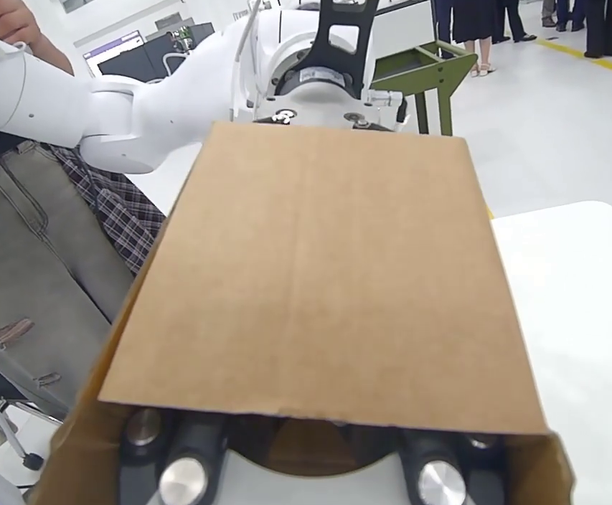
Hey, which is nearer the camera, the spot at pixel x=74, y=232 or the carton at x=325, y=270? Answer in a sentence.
When the spot at pixel x=74, y=232 and the carton at x=325, y=270 are compared by distance to the camera, the closer is the carton at x=325, y=270.
